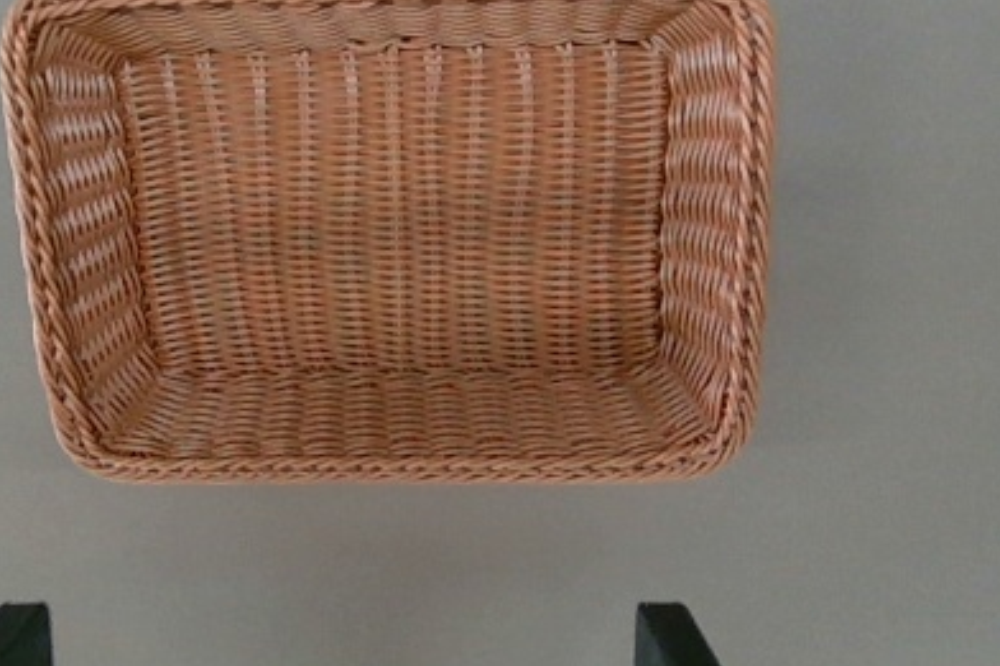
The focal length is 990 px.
how far left-right is the brown basket at column 70, row 243 relative to the hand
[centimetres]
Answer:
Left: 15.3 cm.
How far ahead along the tool axis is the brown basket at column 70, row 243 from the TCP, in centimetres?
Answer:
31.4 cm.
up/down in my cam frame to face the brown basket at column 70, row 243
Answer:
Up.
